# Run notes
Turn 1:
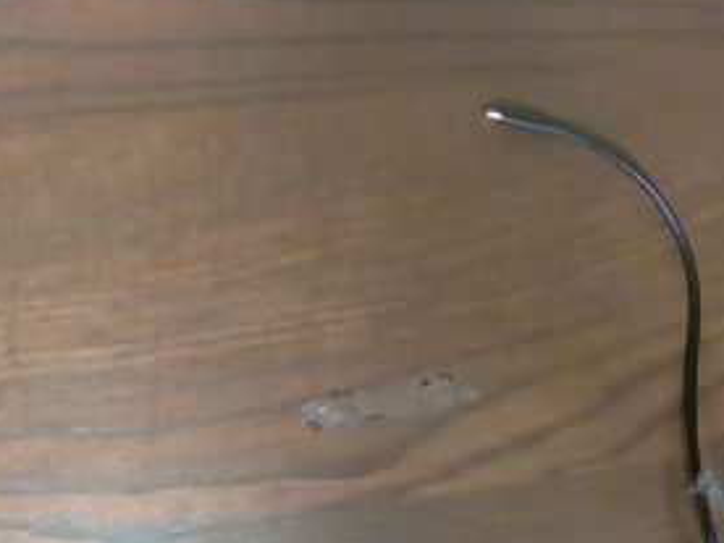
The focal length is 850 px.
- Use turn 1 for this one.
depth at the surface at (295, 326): 39.4 cm.
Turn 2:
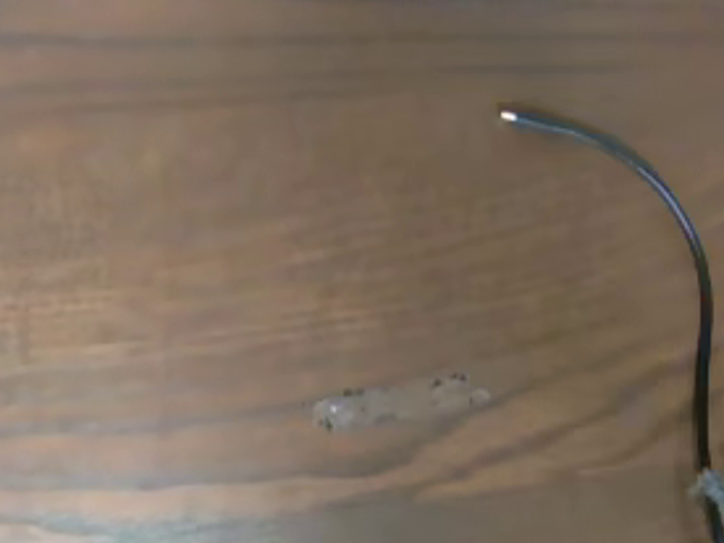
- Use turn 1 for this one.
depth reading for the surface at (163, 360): 38.3 cm.
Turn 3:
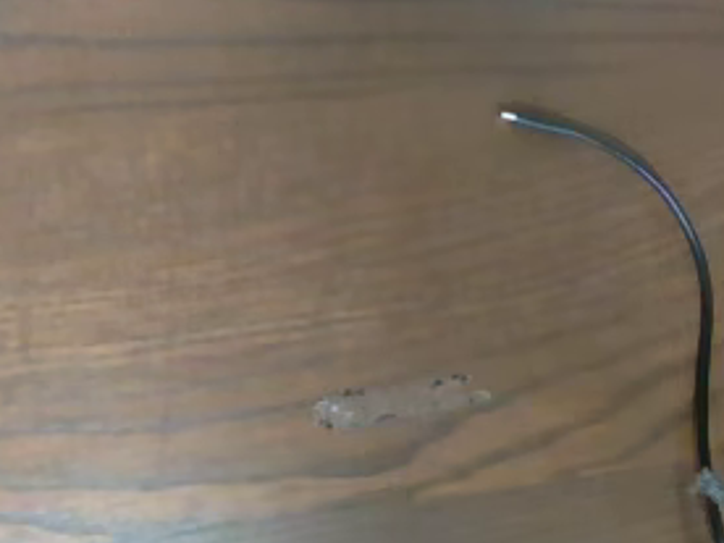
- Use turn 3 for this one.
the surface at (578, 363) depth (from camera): 41.2 cm.
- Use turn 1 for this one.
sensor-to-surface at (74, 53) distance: 39.4 cm.
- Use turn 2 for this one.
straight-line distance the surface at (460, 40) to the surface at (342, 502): 22.7 cm.
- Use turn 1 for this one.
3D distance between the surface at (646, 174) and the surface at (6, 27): 31.3 cm.
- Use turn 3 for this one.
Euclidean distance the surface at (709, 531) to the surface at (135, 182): 31.5 cm.
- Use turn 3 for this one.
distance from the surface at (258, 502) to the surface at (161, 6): 23.8 cm.
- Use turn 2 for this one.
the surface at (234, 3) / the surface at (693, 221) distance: 24.4 cm.
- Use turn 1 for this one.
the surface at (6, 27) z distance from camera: 39.1 cm.
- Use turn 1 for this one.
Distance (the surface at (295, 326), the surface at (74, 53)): 16.5 cm.
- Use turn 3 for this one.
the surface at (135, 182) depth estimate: 39.2 cm.
